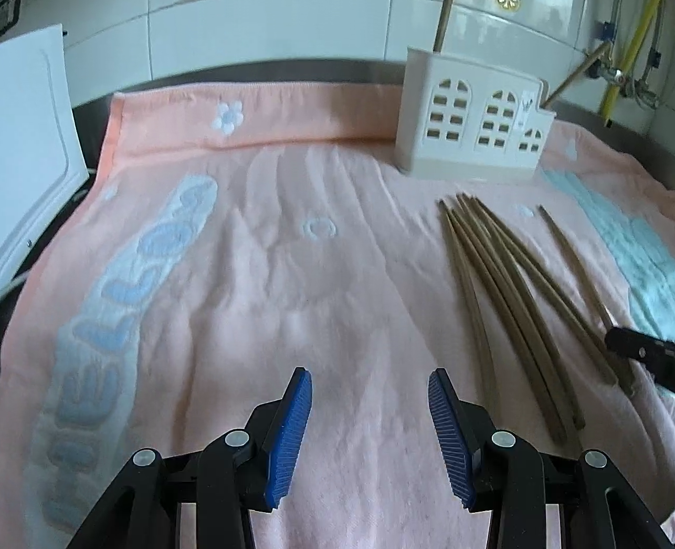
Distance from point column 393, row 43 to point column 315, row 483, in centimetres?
48.6 centimetres.
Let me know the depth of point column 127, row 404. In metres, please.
0.145 metres.
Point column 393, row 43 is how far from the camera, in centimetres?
36.2 centimetres.
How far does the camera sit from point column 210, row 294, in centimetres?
20.6 centimetres.
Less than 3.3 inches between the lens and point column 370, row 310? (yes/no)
No.
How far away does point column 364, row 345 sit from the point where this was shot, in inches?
7.1 inches.
